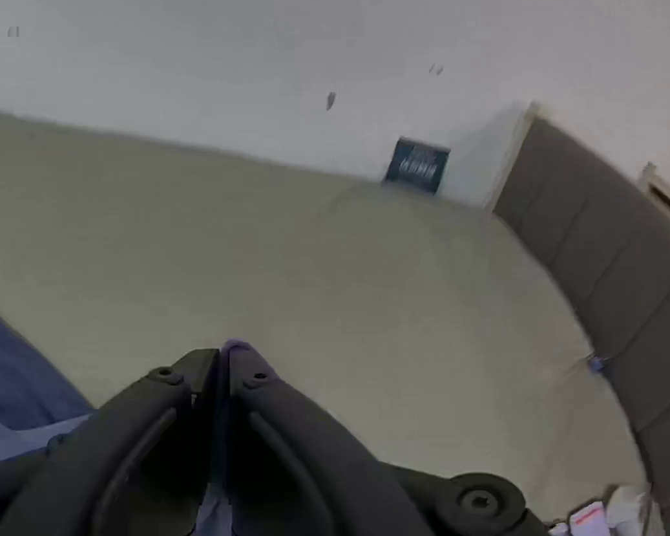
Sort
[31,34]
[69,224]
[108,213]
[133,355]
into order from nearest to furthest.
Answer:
[133,355] → [69,224] → [108,213] → [31,34]

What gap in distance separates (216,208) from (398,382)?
46.1 cm

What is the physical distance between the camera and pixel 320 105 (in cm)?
91.8

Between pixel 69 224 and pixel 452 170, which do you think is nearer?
pixel 69 224

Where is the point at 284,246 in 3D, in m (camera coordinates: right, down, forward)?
(-0.091, -0.039, 0.663)

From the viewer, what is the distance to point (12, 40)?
614 millimetres

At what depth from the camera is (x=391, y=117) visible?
968 millimetres

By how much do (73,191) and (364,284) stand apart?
1.916 feet

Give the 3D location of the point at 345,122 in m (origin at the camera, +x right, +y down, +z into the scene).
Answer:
(0.043, -0.391, 0.959)

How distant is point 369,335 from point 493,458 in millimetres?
259

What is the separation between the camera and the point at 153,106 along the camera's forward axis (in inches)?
33.16

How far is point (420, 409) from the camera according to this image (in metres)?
0.484

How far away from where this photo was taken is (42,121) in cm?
75.1

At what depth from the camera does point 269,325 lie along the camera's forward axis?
0.512 metres

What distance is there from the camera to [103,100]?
0.801 m

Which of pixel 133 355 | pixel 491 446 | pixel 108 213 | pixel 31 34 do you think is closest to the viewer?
pixel 133 355

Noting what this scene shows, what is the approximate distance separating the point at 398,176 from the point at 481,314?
554mm

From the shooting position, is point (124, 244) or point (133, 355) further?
point (124, 244)

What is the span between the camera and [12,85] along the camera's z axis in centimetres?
70.0

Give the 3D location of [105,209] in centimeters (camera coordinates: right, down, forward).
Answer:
(-41.6, -9.8, 57.2)

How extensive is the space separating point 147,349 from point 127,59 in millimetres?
798

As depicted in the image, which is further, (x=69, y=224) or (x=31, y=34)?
(x=31, y=34)

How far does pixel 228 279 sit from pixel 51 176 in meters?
0.460
